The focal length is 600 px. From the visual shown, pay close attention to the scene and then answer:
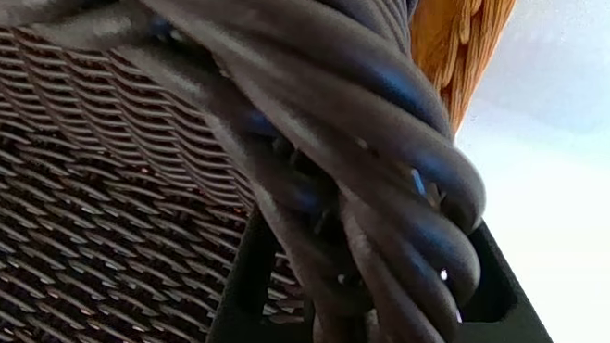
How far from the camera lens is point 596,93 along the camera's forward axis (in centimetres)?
31.2

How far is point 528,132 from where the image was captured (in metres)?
0.338

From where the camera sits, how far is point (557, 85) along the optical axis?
1.046ft

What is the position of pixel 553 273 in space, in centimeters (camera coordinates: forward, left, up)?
(37.5, -15.5, -6.3)

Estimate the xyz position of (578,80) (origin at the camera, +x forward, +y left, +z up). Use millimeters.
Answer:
(313, -143, 48)

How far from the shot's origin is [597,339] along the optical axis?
386 millimetres

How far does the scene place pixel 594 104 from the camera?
0.316 m

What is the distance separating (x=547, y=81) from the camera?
32.0 centimetres

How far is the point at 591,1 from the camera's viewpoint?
292 mm

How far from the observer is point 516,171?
13.90 inches

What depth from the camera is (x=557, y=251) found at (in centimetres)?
36.7
